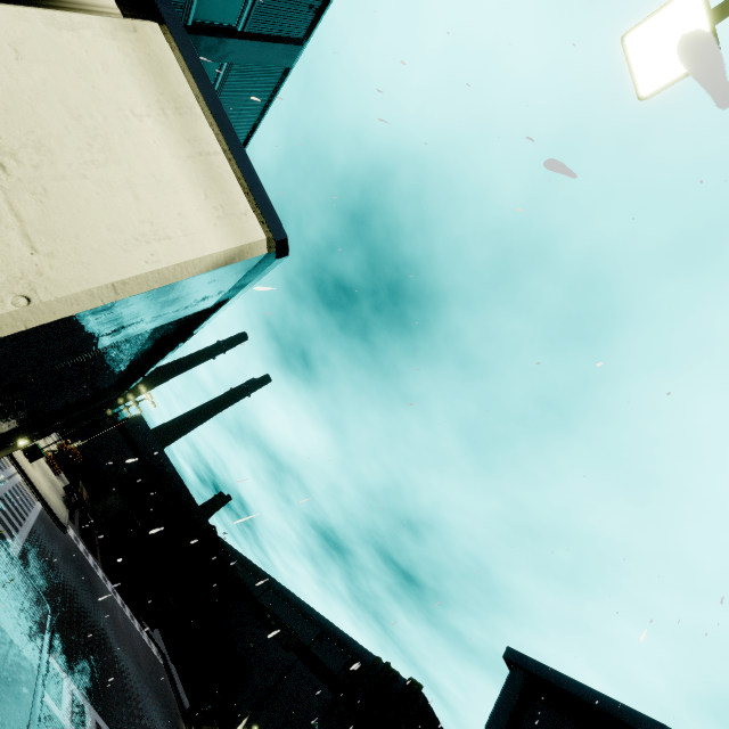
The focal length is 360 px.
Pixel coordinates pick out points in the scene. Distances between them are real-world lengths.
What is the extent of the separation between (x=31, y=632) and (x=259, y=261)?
17.0 metres

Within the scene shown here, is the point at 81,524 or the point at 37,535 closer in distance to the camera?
the point at 37,535

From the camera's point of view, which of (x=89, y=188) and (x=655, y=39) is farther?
(x=655, y=39)

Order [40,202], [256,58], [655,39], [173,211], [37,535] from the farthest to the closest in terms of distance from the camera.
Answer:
[37,535] > [256,58] > [655,39] > [173,211] > [40,202]

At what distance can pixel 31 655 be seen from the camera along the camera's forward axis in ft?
35.7

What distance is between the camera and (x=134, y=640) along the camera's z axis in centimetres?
2694

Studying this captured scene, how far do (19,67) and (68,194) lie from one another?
1.34 ft

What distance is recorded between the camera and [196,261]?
55.7 inches

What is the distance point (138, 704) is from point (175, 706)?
34.7ft

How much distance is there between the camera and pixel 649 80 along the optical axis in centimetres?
389

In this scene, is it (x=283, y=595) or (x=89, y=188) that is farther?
(x=283, y=595)

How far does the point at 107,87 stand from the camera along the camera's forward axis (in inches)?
51.3

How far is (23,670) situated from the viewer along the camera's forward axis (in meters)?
9.98

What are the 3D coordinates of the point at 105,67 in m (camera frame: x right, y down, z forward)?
(-0.93, -1.06, 1.31)

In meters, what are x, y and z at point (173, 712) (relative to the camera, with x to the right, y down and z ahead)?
(-12.75, 23.26, 24.36)

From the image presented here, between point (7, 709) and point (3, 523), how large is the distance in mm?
11753

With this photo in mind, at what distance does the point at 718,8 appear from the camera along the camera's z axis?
11.2ft

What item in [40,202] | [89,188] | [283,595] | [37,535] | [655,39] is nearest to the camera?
[40,202]

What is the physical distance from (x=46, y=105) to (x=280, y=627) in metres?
41.4

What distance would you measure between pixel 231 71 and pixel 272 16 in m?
2.26

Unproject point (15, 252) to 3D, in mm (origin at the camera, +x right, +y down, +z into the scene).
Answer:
(-1043, -335, 1089)

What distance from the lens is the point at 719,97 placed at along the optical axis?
0.48 m

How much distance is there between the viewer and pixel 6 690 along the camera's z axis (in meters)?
8.74
